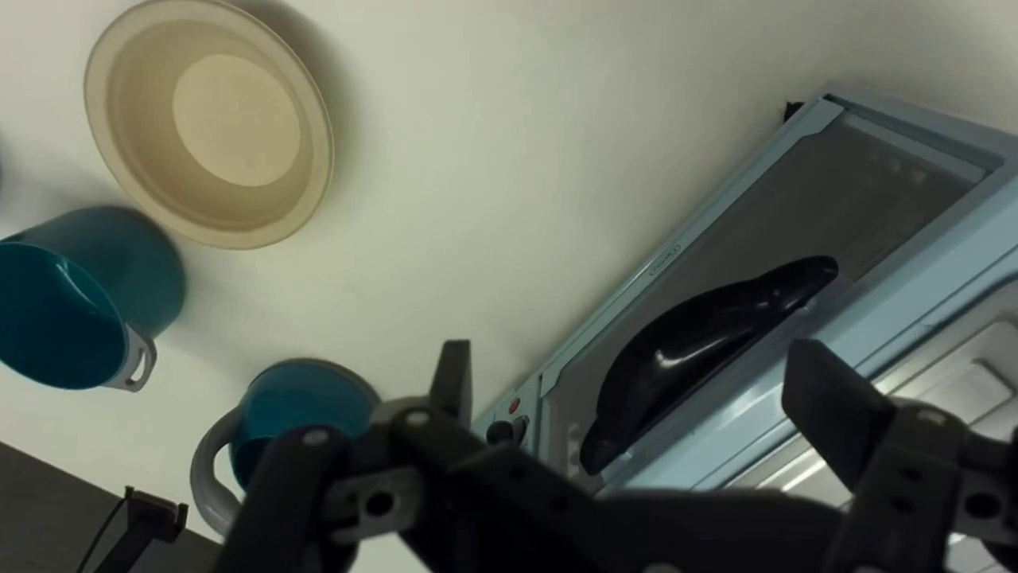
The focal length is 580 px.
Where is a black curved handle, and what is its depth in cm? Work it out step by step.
Location: (699, 345)
Opposite edges: (666, 311), (715, 371)
Size in pixels = √((715 − 666)² + (371 − 311)²) = 77 px
Physical size ≈ 3.1 cm
Depth = focal length × physical size / size in pixels = 580 × 3.1 / 77 = 23.4 cm
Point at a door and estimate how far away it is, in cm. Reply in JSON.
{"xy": [867, 183], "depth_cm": 24.8}
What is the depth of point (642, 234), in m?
0.41
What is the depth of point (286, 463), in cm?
10.1
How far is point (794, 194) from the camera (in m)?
0.29
